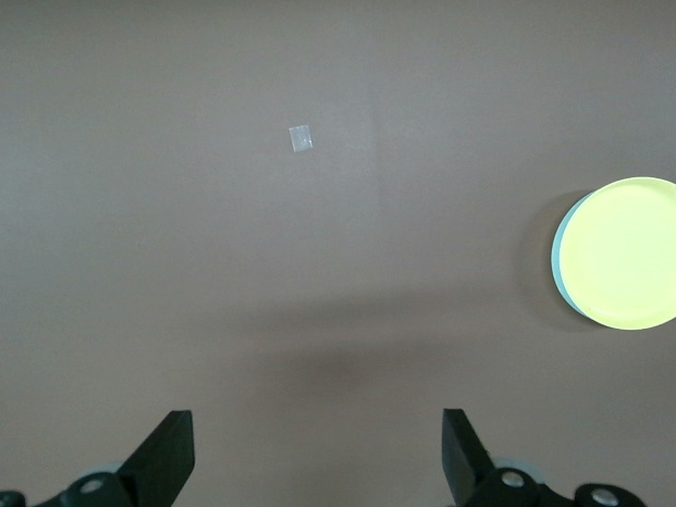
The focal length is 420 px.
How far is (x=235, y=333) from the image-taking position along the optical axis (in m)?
0.56

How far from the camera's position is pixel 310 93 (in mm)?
525

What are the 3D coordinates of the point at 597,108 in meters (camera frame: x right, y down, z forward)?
(0.320, -0.179, 0.514)

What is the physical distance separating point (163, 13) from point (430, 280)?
0.47 metres

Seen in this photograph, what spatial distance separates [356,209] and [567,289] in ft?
0.92

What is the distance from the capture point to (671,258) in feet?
1.70

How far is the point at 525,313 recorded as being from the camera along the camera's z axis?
1.780 feet

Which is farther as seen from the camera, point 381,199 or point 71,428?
point 71,428

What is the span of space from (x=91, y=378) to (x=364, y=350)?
37.1cm

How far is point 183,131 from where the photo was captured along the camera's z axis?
53.4cm

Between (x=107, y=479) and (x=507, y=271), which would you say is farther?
(x=507, y=271)

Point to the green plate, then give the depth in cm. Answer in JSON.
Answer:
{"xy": [557, 261], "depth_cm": 52.1}

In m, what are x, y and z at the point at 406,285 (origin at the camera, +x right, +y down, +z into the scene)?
(0.089, 0.042, 0.544)

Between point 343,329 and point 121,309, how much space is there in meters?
0.30

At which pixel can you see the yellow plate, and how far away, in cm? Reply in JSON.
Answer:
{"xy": [626, 251], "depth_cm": 52.0}

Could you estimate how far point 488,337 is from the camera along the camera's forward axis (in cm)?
54.7

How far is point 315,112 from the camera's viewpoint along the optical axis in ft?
1.73

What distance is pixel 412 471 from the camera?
0.57 meters

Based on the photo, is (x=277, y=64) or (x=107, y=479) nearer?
(x=107, y=479)
